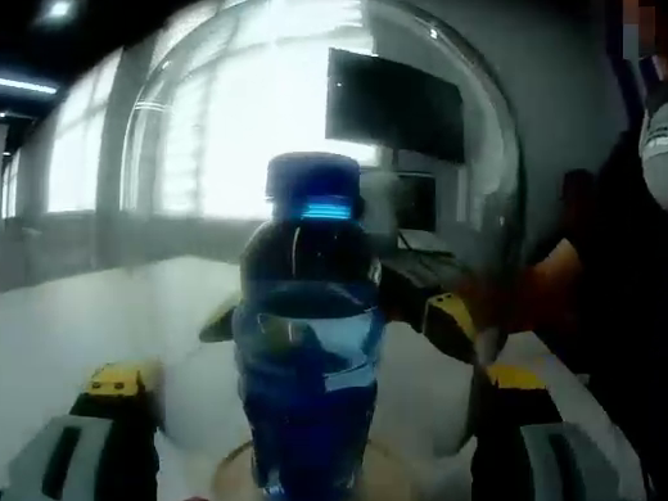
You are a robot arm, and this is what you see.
> ok so the point at 404,138 and the blue Mizone bottle located at 307,365, which one is further away from the camera in this shot
The point at 404,138
> Looking at this photo, what's the depth of the dark monitor located at 393,103?
0.853 metres
> How far into the scene is the point at 197,433, counting from the camera?
0.183 metres
> How long would a straight line from the point at 197,433 to the blue Mizone bottle located at 307,365 be?
0.197 metres
> I'm trying to tell which is farther from the camera, the point at 514,109 or the point at 402,366.
The point at 514,109
> I want to know how far the point at 429,436 is from the camera.
0.206 metres
